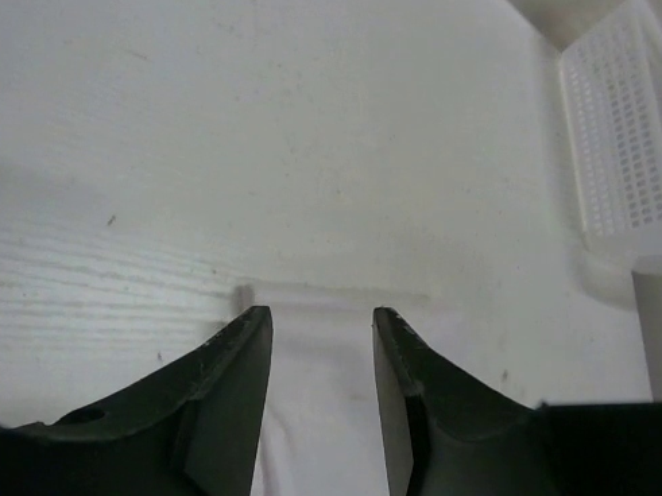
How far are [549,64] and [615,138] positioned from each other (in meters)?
0.133

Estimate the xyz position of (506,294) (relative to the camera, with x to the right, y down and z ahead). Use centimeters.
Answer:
(15.4, 4.1, 45.8)

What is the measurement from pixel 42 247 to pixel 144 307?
1.91 inches

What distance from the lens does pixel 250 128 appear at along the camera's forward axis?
0.979 ft

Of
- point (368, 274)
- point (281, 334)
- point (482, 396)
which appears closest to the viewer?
point (482, 396)

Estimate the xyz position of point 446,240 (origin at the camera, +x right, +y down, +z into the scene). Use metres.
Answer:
(0.091, -0.006, 0.412)

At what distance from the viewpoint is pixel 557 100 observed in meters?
0.649

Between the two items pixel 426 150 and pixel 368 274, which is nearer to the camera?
pixel 368 274

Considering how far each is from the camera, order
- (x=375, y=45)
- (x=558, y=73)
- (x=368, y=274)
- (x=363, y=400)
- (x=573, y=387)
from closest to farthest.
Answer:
(x=363, y=400), (x=368, y=274), (x=375, y=45), (x=573, y=387), (x=558, y=73)

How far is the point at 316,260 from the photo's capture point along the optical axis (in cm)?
31.1

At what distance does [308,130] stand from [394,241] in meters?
0.097

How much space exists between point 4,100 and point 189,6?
117mm

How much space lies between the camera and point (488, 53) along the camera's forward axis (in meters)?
0.542

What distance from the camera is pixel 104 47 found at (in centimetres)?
24.8

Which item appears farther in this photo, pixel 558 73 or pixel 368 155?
pixel 558 73

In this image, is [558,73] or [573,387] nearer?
[573,387]

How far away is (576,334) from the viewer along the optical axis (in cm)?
54.4

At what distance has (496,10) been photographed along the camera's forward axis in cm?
58.0

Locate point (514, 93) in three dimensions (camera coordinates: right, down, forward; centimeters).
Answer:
(19.7, -16.5, 56.4)

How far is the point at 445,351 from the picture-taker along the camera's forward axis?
38.0 cm

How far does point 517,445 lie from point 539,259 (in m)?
0.519

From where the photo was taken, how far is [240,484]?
0.108 m
